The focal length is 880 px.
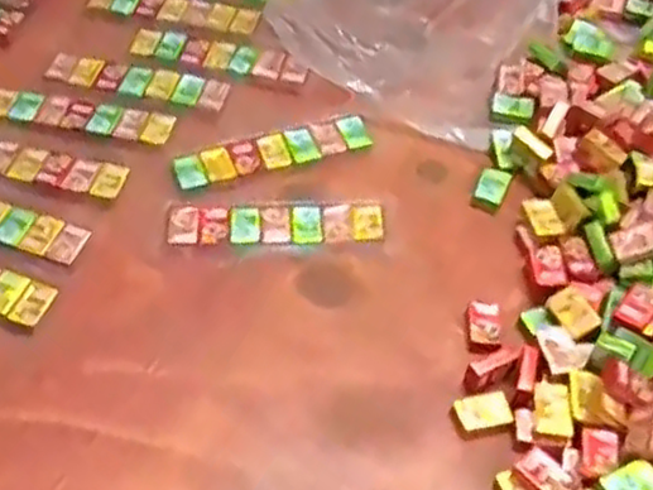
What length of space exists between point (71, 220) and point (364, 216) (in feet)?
0.538

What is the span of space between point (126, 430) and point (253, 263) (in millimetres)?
115

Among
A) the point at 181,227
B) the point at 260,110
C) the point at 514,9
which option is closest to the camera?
the point at 181,227

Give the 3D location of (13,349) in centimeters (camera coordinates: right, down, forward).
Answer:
(-15.8, 5.3, 43.8)

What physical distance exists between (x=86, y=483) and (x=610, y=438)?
240 millimetres

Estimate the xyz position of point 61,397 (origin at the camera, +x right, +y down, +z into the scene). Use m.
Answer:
(-0.129, 0.074, 0.424)

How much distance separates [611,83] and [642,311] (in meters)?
0.179

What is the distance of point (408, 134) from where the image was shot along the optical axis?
0.547 meters

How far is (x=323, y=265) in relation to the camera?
1.585ft

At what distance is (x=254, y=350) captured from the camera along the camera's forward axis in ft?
1.482

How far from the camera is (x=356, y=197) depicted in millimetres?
515

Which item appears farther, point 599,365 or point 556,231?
point 556,231

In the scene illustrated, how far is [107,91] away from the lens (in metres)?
0.555

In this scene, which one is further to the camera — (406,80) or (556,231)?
(406,80)

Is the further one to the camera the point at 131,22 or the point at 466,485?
the point at 131,22

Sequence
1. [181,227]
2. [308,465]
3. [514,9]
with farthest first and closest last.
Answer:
[514,9], [181,227], [308,465]

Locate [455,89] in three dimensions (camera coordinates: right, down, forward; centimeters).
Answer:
(8.3, -10.0, 57.2)

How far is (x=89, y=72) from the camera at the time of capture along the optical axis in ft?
1.851

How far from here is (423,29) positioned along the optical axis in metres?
0.611

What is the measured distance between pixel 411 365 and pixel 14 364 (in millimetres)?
199

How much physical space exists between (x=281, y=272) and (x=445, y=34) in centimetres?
23.3

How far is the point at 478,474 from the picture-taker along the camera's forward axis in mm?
419

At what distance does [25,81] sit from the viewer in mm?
557
